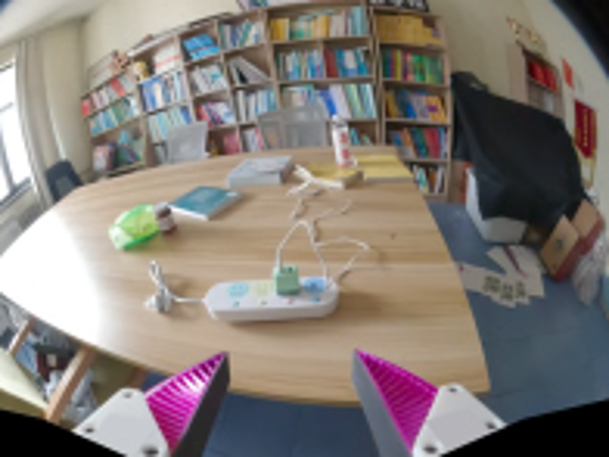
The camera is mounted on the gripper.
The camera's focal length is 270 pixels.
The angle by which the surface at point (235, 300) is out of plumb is 89 deg.
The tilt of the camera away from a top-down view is 59 deg.
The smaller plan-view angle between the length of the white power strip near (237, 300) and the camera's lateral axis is 3 deg.
